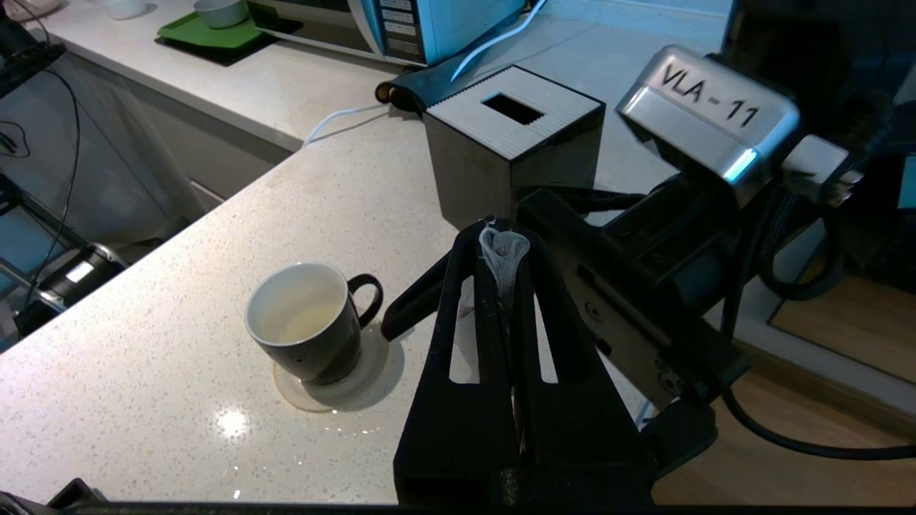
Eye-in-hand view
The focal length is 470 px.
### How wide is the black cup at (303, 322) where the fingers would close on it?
9.9 cm wide.

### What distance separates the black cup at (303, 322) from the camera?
41.3 cm.

